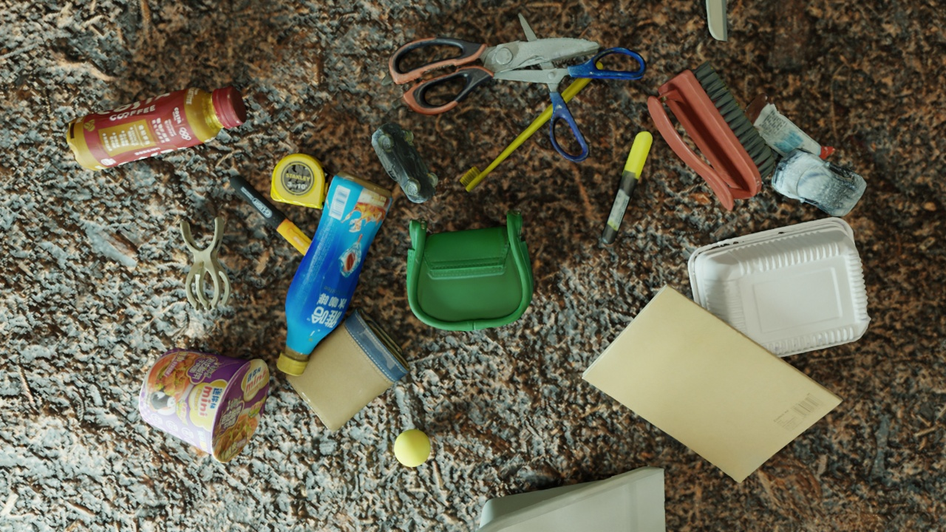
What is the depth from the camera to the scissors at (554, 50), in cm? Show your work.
Edge pixels: (483, 59), (645, 70)
Physical size across the view ≈ 16.5 cm
Size in pixels = √((645 - 483)² + (70 - 59)²) = 162 px
Focal length ≈ 680 px
Distance = focal length × physical size / size in pixels = 680 × 16.5 / 162 = 69.3 cm
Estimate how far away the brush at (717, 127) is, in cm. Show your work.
Edge pixels: (672, 77), (755, 195)
Physical size across the view ≈ 14.5 cm
Size in pixels = √((755 - 672)² + (195 - 77)²) = 144 px
Distance = focal length × physical size / size in pixels = 680 × 14.5 / 144 = 68.5 cm
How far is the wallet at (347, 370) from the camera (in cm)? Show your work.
Edge pixels: (309, 406), (390, 337)
Physical size across the view ≈ 11.7 cm
Size in pixels = √((390 - 309)² + (406 - 337)²) = 106 px
Distance = focal length × physical size / size in pixels = 680 × 11.7 / 106 = 75.1 cm
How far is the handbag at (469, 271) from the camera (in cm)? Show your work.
Edge pixels: (406, 271), (531, 271)
Physical size across the view ≈ 13.1 cm
Size in pixels = 531 - 406 = 125 px
Distance = focal length × physical size / size in pixels = 680 × 13.1 / 125 = 71.3 cm
